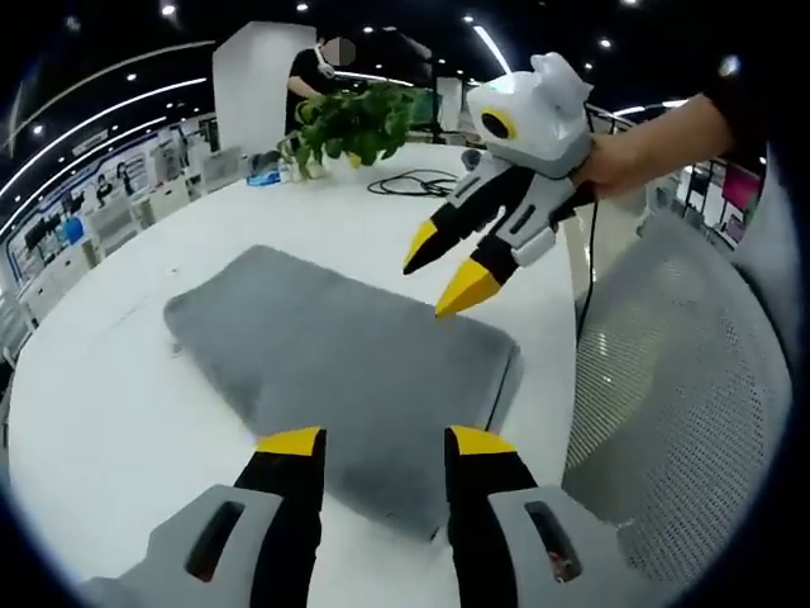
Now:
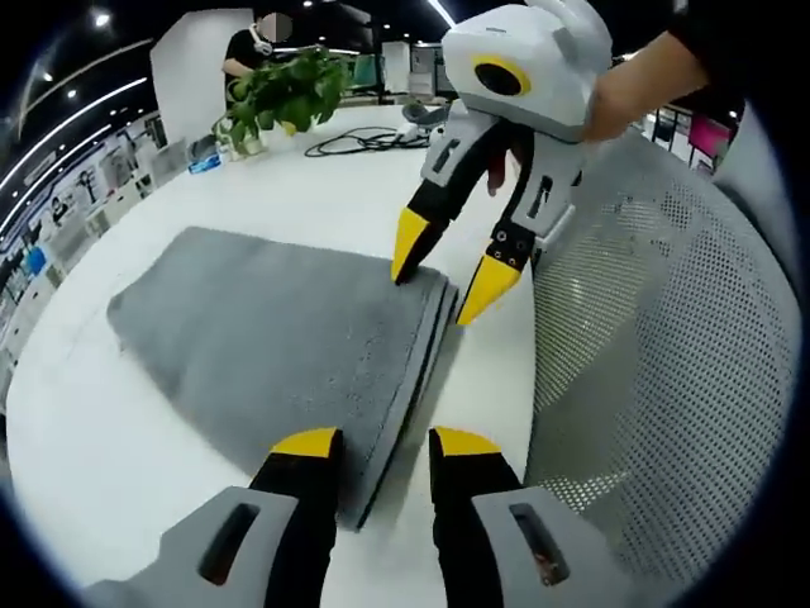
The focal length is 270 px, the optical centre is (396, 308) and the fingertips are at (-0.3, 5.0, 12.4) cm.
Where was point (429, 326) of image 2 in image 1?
[497, 384]
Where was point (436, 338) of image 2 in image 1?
[500, 396]
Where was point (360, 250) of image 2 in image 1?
[419, 296]
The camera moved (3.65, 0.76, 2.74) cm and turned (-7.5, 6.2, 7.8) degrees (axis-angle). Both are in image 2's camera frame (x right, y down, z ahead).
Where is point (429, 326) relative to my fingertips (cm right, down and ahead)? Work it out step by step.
In image 1: (497, 384)
Lens distortion: too large to triangulate
Depth by eye ≈ 16.4 cm
Right of the camera = (x − centre x) × depth / focal length = (429 − 396) × 16.4 / 270 = 2.0 cm
Down from the camera = (y − centre y) × depth / focal length = (326 − 308) × 16.4 / 270 = 1.1 cm
From the fingertips = (right, down, depth) − fingertips = (2.0, 1.1, 16.4) − (-0.3, 5.0, 12.4) = (2.3, -3.9, 4.0) cm
Would closing now pinch that exact spot? no
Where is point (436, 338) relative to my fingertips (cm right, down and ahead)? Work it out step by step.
In image 1: (500, 396)
Lens distortion: too large to triangulate
Depth by eye ≈ 16.7 cm
Right of the camera = (x − centre x) × depth / focal length = (436 − 396) × 16.7 / 270 = 2.5 cm
Down from the camera = (y − centre y) × depth / focal length = (338 − 308) × 16.7 / 270 = 1.9 cm
From the fingertips = (right, down, depth) − fingertips = (2.5, 1.9, 16.7) − (-0.3, 5.0, 12.4) = (2.8, -3.1, 4.3) cm
Would closing now pinch that exact spot? no
